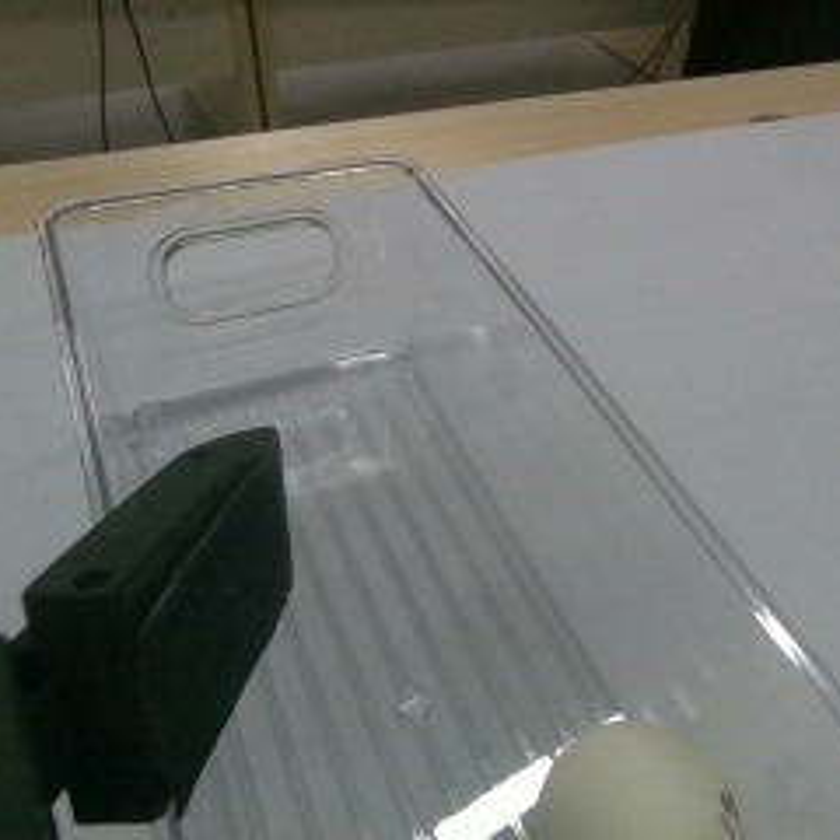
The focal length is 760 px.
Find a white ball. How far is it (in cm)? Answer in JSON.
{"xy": [638, 789], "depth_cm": 14.0}
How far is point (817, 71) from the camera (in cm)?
56.0
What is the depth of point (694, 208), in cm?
36.5
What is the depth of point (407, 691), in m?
0.190
